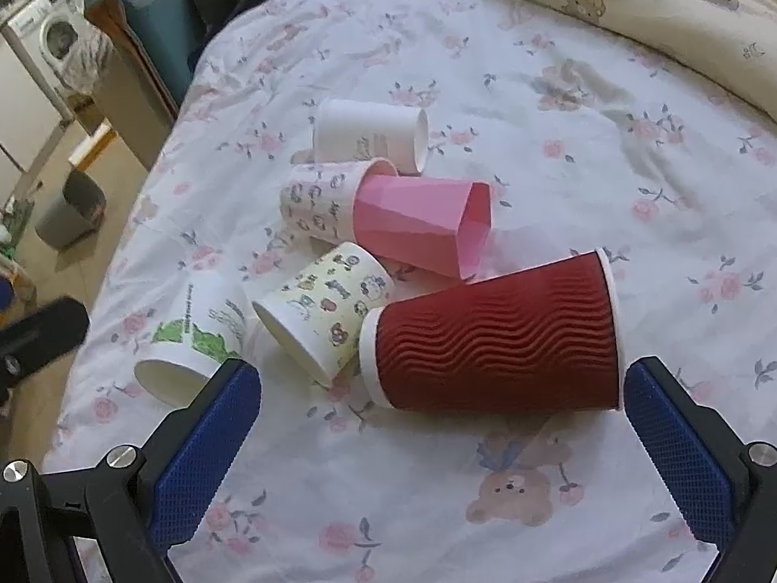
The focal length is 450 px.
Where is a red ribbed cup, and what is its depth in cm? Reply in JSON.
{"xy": [529, 340], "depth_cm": 19.4}
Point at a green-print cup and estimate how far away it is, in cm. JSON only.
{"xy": [200, 330], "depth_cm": 23.9}
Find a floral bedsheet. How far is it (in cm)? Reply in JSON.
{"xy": [349, 555], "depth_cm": 19.9}
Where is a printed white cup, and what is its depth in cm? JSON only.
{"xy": [316, 311], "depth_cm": 24.0}
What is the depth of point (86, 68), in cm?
63.8
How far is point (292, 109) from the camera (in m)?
0.45
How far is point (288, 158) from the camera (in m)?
0.42
